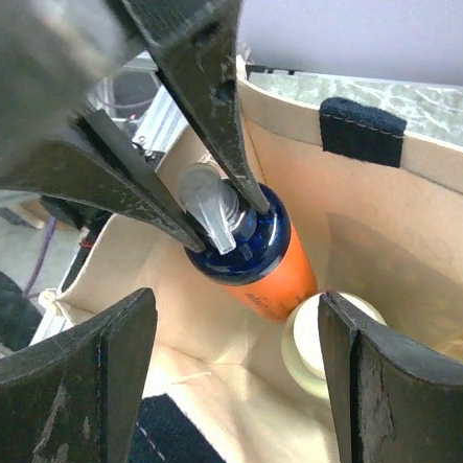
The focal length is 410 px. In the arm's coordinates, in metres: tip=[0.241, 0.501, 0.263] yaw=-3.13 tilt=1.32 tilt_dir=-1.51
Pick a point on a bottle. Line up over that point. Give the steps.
Bottle: at (255, 256)
Where the gripper would land: (284, 355)
Error right in the image ≈ -0.002 m
Error up in the image ≈ 0.028 m
Image right, in the arm's axes = (cos(yaw), sin(yaw)) = (cos(-3.13), sin(-3.13)) = (-1.000, -0.012)
Image up, in the arm's axes = (-sin(yaw), cos(yaw)) = (0.012, -1.000)
Move = error right × image right + error up × image up = -0.002 × (-1.000, -0.012) + 0.028 × (0.012, -1.000) = (0.002, -0.028) m
Goal = tip + move = (0.241, 0.501) + (0.002, -0.028) = (0.243, 0.473) m
Length of the move = √(0.002² + (-0.028)²) = 0.028 m
Lined up already (within 0.02 m)? 0.028 ≥ 0.02, so no
